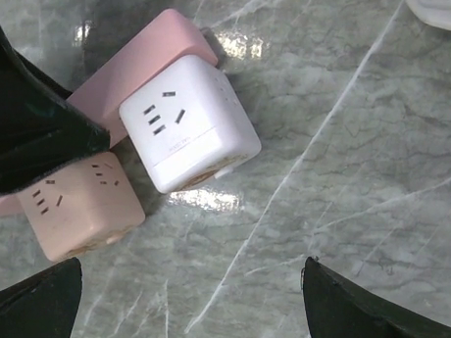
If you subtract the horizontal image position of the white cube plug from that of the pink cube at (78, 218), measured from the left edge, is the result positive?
No.
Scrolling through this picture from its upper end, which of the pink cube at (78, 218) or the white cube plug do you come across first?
The white cube plug.
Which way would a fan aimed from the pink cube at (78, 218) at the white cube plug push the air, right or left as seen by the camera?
Right.
